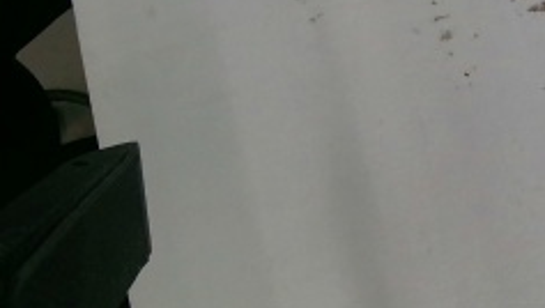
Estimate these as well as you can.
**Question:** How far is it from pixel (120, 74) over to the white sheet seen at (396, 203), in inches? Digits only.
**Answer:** 6

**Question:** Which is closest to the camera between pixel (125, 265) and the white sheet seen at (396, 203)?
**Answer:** pixel (125, 265)

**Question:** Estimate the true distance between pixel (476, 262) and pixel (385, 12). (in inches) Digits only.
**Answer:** 5

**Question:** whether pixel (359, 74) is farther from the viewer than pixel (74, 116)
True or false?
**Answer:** False.

